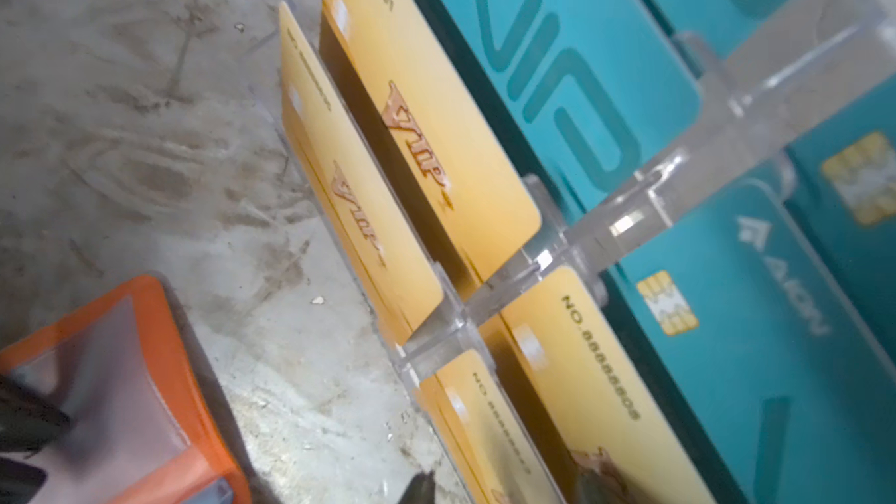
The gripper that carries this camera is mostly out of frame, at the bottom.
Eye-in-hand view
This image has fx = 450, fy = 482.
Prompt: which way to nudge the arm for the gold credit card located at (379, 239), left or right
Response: left

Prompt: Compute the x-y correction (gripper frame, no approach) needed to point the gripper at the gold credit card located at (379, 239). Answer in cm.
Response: left by 3.4 cm and up by 3.3 cm

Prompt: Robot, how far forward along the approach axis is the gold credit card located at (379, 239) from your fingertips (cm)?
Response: 4.9 cm

